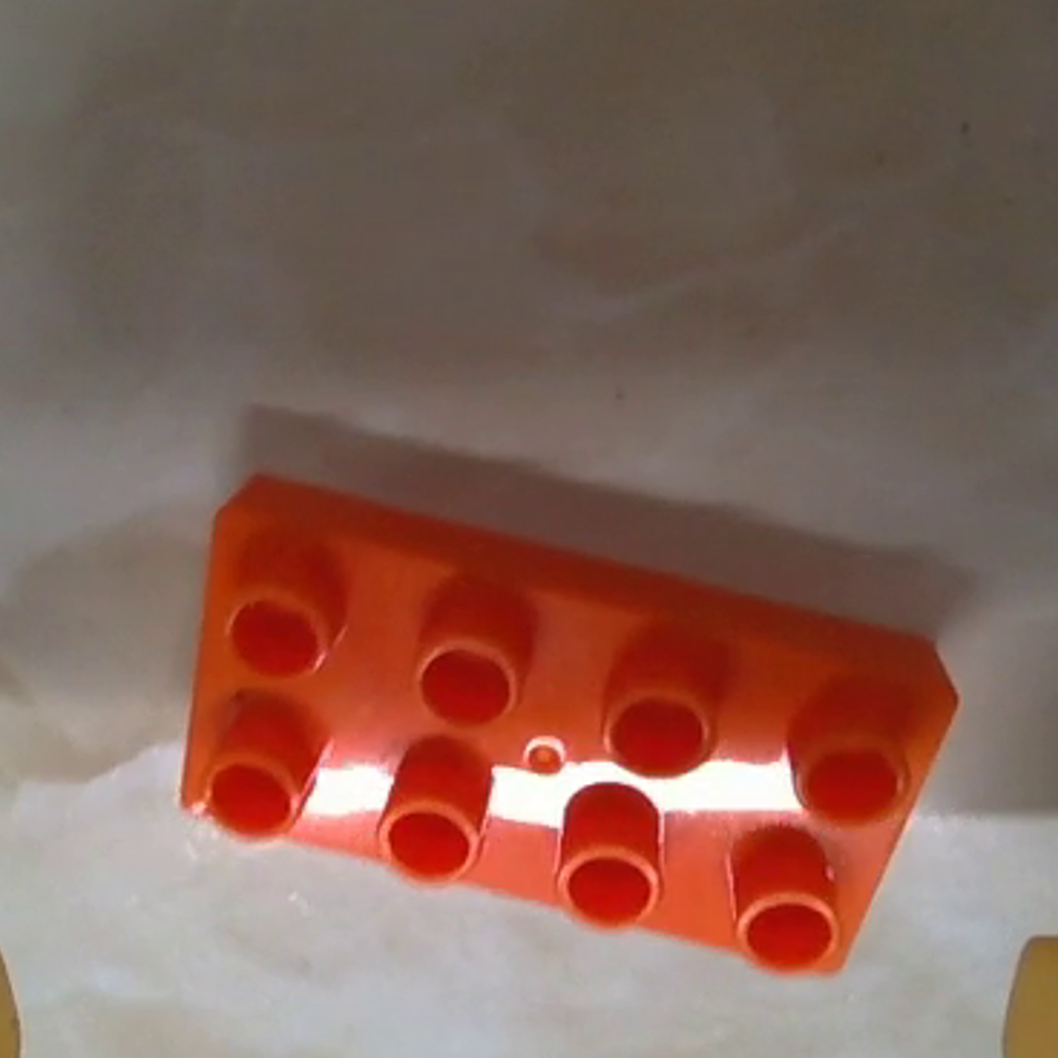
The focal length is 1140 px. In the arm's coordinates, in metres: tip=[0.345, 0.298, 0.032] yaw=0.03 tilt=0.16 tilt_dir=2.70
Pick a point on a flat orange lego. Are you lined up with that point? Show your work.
Flat orange lego: at (562, 728)
Where the gripper would land: (533, 877)
Gap right in the image ≈ 0.002 m
Gap up in the image ≈ 0.016 m
Image right, in the arm's axes = (cos(yaw), sin(yaw)) = (cos(0.03), sin(0.03)) = (1.000, 0.030)
Image up, in the arm's axes = (-sin(yaw), cos(yaw)) = (-0.030, 1.000)
Move = gap right × image right + gap up × image up = 0.002 × (1.000, 0.030) + 0.016 × (-0.030, 1.000) = (0.002, 0.016) m
New position = tip + move = (0.345, 0.298) + (0.002, 0.016) = (0.347, 0.314) m
Length of the move = √(0.002² + 0.016²) = 0.016 m
Lined up (within 0.02 m)? 0.016 < 0.02, so yes
